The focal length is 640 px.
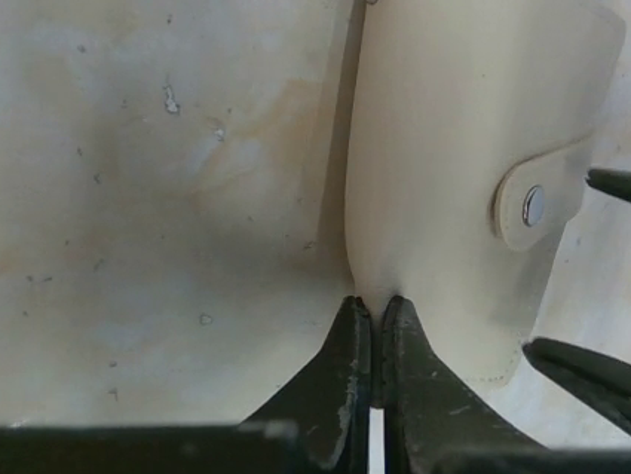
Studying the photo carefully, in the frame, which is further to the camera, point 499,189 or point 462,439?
point 499,189

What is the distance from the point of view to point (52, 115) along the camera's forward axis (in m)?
0.108

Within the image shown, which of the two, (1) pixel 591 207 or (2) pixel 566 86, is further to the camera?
(1) pixel 591 207

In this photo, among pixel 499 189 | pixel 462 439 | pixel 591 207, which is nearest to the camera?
pixel 462 439

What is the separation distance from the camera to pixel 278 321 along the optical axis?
15.0cm

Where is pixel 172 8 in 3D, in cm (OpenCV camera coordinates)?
(-2.5, -4.0, 11.4)

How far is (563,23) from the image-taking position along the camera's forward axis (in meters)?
0.142

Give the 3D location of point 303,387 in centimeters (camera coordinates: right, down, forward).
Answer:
(-0.1, 2.1, 9.0)

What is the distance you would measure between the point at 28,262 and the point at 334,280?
0.068 m

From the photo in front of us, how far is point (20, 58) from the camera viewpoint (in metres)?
0.103

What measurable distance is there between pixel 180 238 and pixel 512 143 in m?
0.077

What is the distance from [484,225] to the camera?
0.150 m

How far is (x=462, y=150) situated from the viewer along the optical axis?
138mm

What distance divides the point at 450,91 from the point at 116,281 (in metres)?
0.077

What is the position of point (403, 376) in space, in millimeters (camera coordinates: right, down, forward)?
(13, 20, 92)

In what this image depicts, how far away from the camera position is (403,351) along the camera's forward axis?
10.2cm

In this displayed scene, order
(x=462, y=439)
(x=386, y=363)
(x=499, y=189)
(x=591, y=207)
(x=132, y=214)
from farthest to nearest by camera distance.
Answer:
(x=591, y=207)
(x=499, y=189)
(x=132, y=214)
(x=386, y=363)
(x=462, y=439)

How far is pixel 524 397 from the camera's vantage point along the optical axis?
23.0 centimetres

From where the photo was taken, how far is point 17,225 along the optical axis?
110 millimetres

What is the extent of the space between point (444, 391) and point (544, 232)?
0.093 metres

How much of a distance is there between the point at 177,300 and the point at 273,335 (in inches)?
1.07

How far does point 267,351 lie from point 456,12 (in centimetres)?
8.5

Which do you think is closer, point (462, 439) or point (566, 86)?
point (462, 439)
